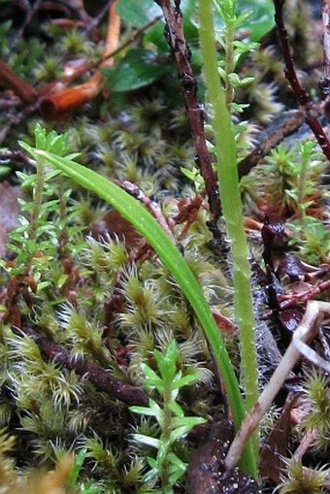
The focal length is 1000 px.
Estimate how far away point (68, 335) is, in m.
0.192
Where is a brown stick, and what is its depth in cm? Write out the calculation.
Position in the image: (87, 371)
Edges: (13, 327), (147, 404)
Apparent span = sqrt((147 - 13)^2 + (404 - 327)^2) = 155 px
Physical span: about 2.8 cm
Distance from the camera = focal length * physical span / apparent span = 1000 * 2.8 / 155 = 18.1 cm
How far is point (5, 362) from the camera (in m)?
0.192
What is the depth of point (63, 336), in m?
0.193
